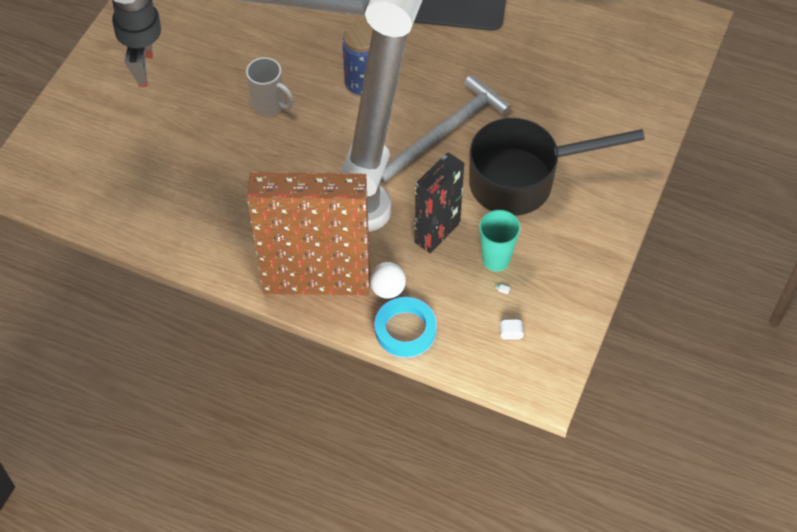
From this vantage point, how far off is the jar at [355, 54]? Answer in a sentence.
The distance between the lens and the jar at [355, 54] is 2.7 m.

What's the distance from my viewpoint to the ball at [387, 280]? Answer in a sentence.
The ball at [387, 280] lies at roughly 2.5 m from the camera.

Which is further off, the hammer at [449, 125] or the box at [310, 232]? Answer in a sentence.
Of the hammer at [449, 125] and the box at [310, 232], the one sitting further away is the hammer.

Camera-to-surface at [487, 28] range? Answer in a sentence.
Along the camera's viewing axis, the surface at [487, 28] is 2.9 m out.

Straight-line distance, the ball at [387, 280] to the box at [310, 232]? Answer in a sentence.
The 3D distance between the ball at [387, 280] and the box at [310, 232] comes to 0.2 m.

